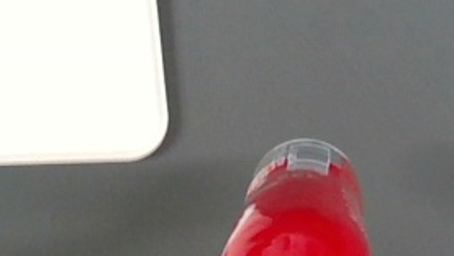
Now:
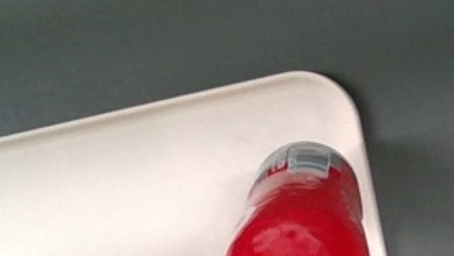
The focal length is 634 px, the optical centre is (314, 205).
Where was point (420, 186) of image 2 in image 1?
out of view
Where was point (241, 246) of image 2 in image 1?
moved
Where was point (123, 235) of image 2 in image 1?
out of view
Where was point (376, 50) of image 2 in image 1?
out of view
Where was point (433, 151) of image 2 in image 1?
out of view
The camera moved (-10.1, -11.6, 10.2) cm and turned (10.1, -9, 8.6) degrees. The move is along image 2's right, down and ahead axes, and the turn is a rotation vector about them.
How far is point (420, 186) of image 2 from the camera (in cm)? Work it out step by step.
In image 1: out of view, so can't triangulate
Estimated depth ≈ 37.2 cm
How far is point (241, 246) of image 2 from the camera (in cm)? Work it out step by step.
In image 1: it moved, so can't triangulate
Estimated depth ≈ 19.4 cm
